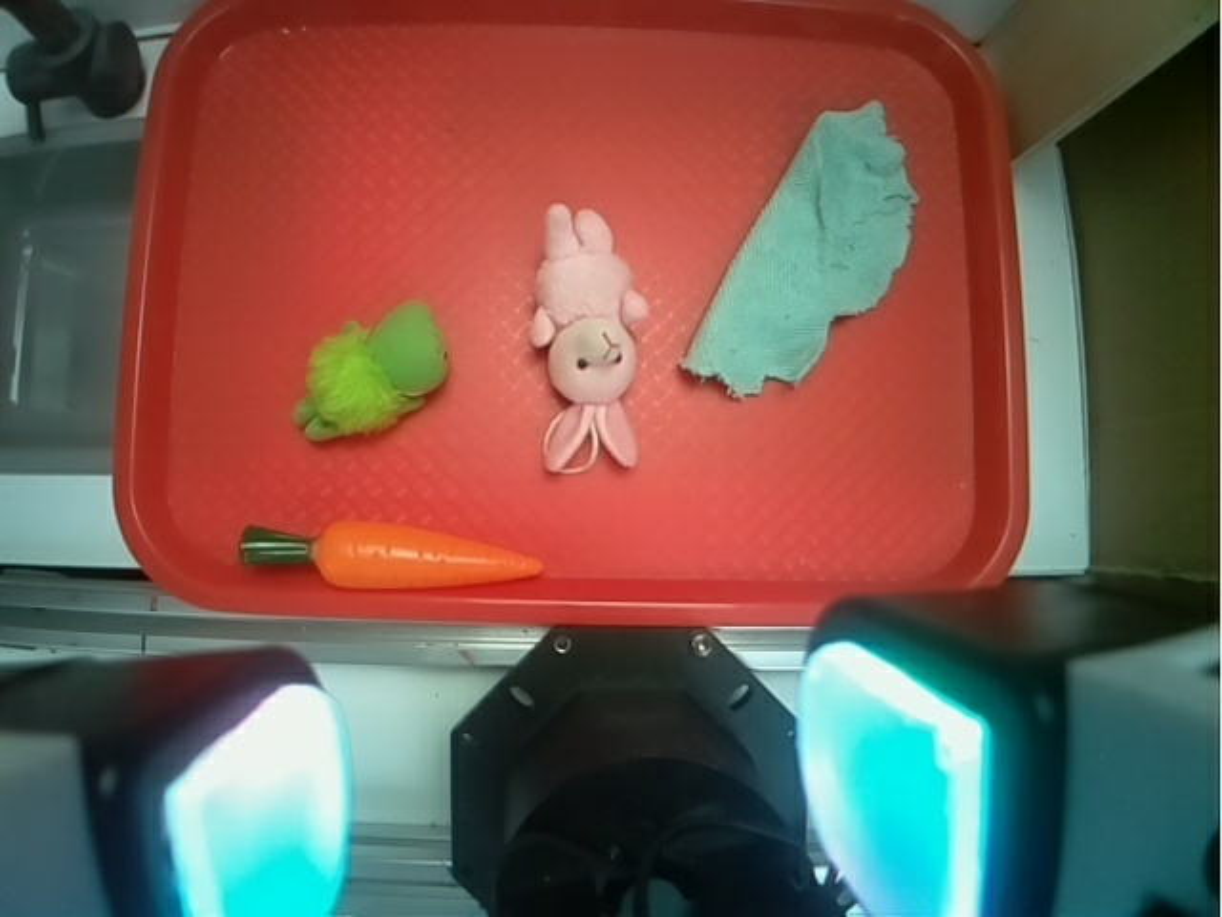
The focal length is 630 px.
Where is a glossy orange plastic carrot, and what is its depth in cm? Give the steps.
Location: (411, 554)
Edge pixels: (239, 555), (522, 555)
Span in the image = 522 − 239 = 283 px
Real span ≈ 11.8 cm
Depth = focal length × real span / span in the image = 630 × 11.8 / 283 = 26.3 cm
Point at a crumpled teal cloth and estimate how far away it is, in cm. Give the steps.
Location: (812, 251)
Edge pixels: (757, 221), (882, 295)
Span in the image = √((882 − 757)² + (295 − 221)²) = 145 px
Real span ≈ 6.8 cm
Depth = focal length × real span / span in the image = 630 × 6.8 / 145 = 29.5 cm
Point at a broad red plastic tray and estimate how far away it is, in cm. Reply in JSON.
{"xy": [575, 79], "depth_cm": 29.7}
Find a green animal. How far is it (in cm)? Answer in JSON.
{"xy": [373, 373], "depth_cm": 25.3}
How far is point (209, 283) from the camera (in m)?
0.29
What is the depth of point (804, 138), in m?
0.30
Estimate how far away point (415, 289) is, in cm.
28.8
